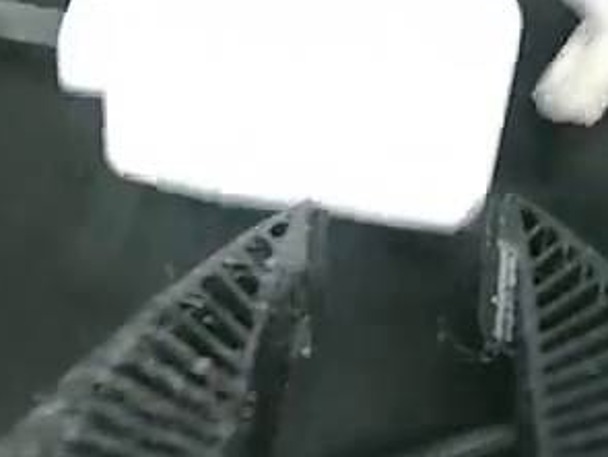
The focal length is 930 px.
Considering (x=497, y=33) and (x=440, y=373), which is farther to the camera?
(x=440, y=373)

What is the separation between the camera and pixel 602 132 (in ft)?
0.435

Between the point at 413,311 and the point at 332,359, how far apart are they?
14mm

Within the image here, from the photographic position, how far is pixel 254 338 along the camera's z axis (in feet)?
0.348

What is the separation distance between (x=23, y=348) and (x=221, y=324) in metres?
0.053

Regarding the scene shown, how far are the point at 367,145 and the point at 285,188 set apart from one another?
0.013m

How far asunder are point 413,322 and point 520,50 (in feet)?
0.144

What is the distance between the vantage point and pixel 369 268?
142 mm

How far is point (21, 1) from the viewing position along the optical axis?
13.7cm

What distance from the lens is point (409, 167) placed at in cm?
11.9

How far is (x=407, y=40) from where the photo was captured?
0.376 ft

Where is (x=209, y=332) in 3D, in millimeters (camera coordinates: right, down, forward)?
(-10, 11, 108)

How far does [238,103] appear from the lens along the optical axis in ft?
0.390

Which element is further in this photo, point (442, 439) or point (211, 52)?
point (442, 439)

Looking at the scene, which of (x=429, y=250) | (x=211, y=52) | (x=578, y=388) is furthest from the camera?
(x=429, y=250)

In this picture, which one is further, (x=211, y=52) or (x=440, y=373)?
(x=440, y=373)

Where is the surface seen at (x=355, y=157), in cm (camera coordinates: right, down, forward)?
(0.7, -0.9, 12.0)

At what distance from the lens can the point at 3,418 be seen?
0.504ft

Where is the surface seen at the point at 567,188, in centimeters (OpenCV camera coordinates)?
(3.9, -0.6, 13.5)

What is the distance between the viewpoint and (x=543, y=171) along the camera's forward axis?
0.443 ft

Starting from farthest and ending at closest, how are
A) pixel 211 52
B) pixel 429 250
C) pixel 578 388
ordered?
pixel 429 250
pixel 211 52
pixel 578 388

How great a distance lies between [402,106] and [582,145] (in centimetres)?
3.3
